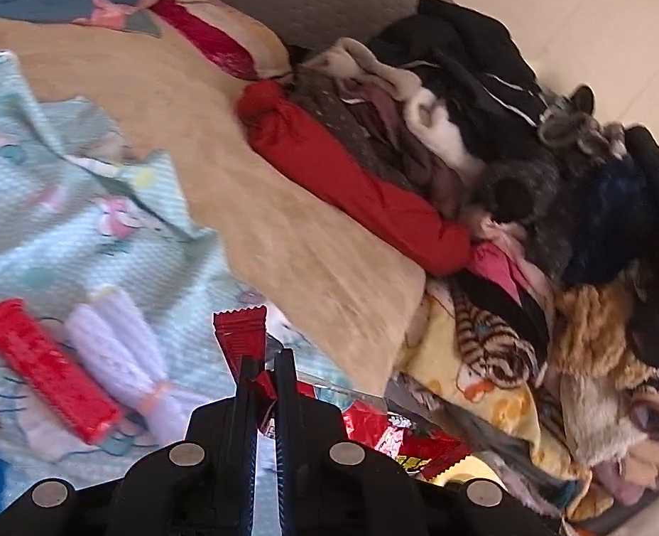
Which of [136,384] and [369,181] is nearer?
[136,384]

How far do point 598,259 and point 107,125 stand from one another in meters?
0.898

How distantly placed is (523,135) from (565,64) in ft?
2.671

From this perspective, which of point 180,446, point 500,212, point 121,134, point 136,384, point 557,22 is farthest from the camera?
point 557,22

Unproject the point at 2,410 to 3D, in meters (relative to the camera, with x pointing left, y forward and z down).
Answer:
(0.169, 0.173, 0.077)

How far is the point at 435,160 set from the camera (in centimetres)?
90.4

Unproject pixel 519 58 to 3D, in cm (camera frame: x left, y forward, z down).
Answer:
(-55.5, 104.8, -57.5)

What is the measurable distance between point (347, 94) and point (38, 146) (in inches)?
23.22

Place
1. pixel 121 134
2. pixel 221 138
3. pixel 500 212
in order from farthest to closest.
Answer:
pixel 500 212 > pixel 221 138 > pixel 121 134

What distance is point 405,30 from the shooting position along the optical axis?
0.952 meters

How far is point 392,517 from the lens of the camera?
63 mm

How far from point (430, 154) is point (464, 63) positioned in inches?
11.72

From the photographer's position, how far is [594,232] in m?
0.784

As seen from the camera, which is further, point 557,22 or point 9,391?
point 557,22

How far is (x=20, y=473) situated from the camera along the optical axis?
0.152 m

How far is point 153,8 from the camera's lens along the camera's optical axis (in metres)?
1.000

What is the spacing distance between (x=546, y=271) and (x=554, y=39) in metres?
1.082

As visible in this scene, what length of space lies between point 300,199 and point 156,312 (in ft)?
1.418

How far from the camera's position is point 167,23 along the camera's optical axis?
0.998 meters

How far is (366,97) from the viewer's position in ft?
2.590

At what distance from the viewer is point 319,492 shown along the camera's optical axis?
0.240 ft

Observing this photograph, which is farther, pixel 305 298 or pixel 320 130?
pixel 320 130

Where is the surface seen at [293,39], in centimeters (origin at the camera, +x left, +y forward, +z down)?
(9.5, 129.0, -74.6)
